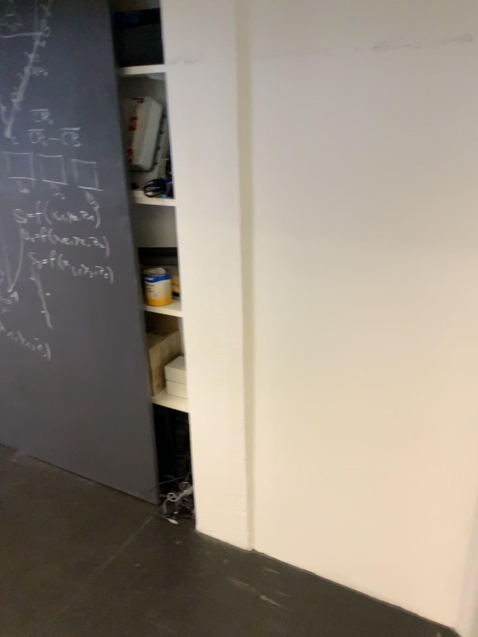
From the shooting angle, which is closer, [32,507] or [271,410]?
[271,410]

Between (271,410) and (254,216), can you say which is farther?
(271,410)

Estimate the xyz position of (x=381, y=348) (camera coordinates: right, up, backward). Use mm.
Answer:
(396, -102, -1460)

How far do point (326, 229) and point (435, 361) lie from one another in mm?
455

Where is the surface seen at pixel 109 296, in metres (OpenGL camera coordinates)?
(-0.47, 0.06, -1.94)

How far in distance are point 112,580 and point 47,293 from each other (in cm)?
109

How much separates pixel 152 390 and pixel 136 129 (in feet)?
3.22

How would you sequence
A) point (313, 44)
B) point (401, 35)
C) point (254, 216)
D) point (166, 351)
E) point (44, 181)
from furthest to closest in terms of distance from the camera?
1. point (166, 351)
2. point (44, 181)
3. point (254, 216)
4. point (313, 44)
5. point (401, 35)

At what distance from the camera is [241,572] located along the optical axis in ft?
6.15

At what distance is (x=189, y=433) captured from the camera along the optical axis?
6.27ft

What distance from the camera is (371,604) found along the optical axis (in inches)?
68.3

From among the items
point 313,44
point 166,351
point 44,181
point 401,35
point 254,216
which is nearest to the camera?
point 401,35

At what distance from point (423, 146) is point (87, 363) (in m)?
1.49

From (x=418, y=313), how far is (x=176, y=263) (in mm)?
898

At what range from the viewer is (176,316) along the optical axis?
209 cm

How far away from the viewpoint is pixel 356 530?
1.71 metres

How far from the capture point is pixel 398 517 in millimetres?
1615

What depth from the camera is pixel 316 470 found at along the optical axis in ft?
5.61

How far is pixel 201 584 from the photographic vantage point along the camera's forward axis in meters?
1.82

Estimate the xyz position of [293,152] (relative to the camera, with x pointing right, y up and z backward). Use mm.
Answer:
(147, 422, -1393)

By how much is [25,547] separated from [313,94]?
1.88m

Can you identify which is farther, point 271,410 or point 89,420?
point 89,420

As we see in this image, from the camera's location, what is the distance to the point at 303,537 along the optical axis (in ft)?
6.02
